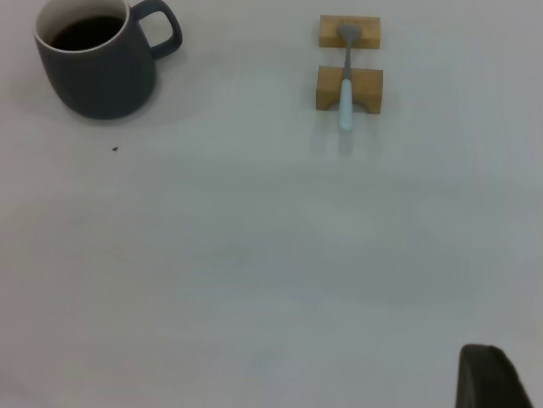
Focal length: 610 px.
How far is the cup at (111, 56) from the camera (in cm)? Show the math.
Physical size: about 10.6 cm
Opposite edges: (36, 43), (156, 64)
Size in the image = sqrt((156 - 36)^2 + (64 - 43)^2) = 122 px
Distance from the camera = focal length * physical size / size in the image = 610 * 10.6 / 122 = 53.0 cm
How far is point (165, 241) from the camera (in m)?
0.513
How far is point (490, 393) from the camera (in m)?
0.103
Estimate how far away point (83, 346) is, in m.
0.468
